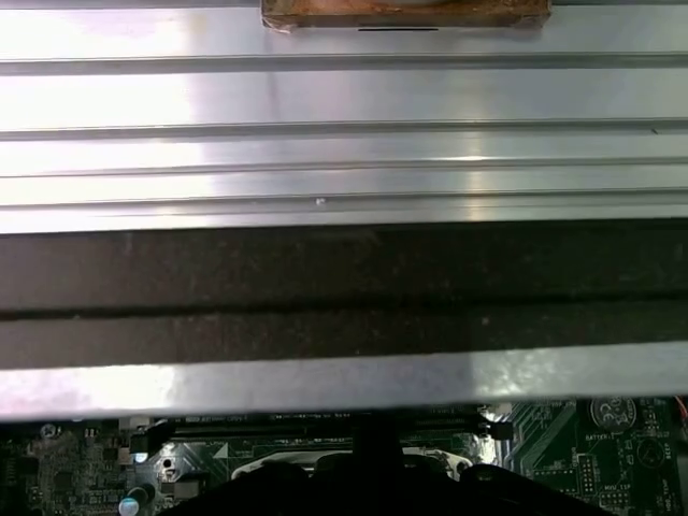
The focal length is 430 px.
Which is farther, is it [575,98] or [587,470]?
[575,98]

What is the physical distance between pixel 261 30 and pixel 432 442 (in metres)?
0.227

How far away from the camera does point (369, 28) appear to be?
9.21 inches

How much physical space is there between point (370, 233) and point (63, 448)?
199mm

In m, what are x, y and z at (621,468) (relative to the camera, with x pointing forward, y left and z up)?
(0.184, -0.121, -0.090)

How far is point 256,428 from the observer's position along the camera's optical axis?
181 mm

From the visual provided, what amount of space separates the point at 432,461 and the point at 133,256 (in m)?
0.173

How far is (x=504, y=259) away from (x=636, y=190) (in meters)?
0.244

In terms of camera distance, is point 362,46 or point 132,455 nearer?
point 132,455

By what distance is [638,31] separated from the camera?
0.241 meters

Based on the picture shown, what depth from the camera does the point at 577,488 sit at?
182 millimetres

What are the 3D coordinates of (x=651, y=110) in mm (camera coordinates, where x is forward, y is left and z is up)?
(238, -174, 87)

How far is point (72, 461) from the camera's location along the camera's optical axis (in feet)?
0.582

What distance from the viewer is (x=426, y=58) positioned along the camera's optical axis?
0.235m

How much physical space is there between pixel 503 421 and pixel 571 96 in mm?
182

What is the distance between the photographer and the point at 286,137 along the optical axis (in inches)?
8.98

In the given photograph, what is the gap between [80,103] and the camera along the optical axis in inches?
8.83

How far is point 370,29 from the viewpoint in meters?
0.234

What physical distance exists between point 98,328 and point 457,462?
176mm

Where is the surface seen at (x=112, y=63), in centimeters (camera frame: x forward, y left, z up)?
(22.8, 12.6, 10.8)

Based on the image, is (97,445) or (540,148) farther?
(540,148)
